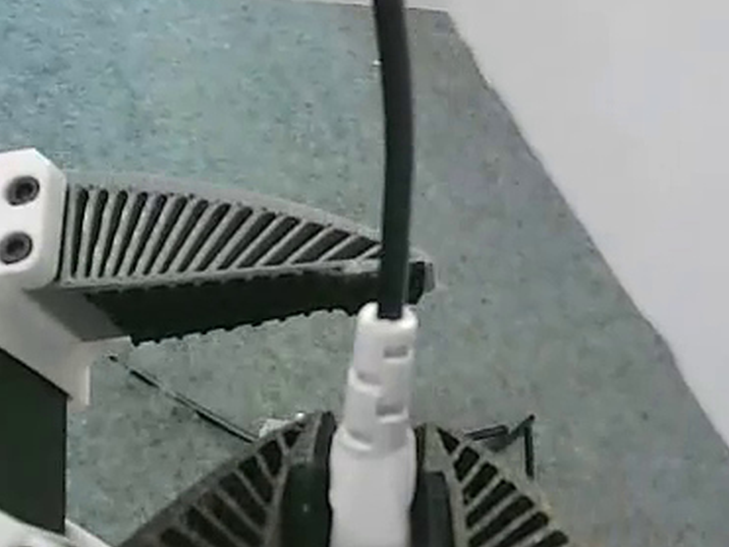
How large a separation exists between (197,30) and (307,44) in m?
0.084

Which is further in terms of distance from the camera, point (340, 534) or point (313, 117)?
point (313, 117)

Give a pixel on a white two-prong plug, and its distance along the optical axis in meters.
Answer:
[370,479], 0.116 meters

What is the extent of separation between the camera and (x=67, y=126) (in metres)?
0.544

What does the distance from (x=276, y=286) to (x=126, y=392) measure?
1.052 feet

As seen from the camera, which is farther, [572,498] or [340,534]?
[572,498]

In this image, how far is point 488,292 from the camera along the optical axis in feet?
1.928

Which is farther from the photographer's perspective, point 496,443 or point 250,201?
point 496,443

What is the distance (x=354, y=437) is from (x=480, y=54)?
0.696 meters

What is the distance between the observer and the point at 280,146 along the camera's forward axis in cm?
60.1

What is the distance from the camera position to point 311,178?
1.943 feet

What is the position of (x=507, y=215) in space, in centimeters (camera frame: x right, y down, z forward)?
(10.6, -4.3, 64.8)

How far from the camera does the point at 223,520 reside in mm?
104

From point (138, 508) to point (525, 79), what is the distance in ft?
1.550

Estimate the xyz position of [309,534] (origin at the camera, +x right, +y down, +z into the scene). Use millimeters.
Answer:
(-7, 33, 113)

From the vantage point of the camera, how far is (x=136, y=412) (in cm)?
44.3

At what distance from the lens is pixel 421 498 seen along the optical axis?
0.115 m

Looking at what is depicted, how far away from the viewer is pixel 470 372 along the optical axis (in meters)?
0.536
